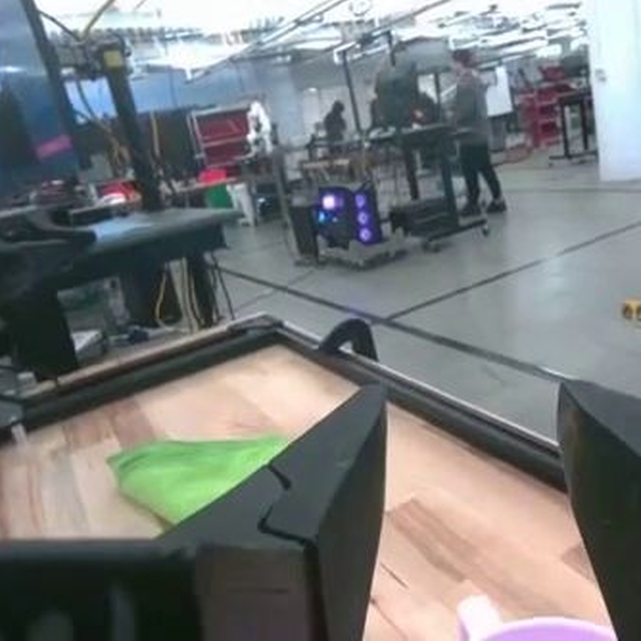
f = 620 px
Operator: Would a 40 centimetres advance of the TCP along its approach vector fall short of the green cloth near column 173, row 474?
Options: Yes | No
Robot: No
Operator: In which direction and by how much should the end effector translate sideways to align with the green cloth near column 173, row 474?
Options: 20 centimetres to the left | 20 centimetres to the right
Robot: 20 centimetres to the left
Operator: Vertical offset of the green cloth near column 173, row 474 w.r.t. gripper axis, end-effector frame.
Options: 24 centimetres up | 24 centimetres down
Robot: 24 centimetres down
